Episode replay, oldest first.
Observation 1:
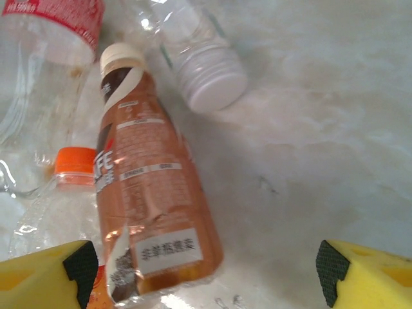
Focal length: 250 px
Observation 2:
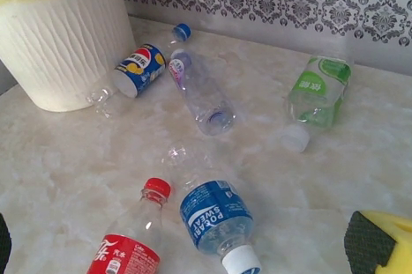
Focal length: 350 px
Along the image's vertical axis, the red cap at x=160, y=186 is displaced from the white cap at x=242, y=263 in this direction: up.
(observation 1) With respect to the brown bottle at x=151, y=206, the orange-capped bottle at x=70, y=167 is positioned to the left in the frame.
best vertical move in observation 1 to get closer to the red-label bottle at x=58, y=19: up
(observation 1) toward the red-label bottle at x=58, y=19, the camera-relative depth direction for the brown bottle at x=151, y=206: farther
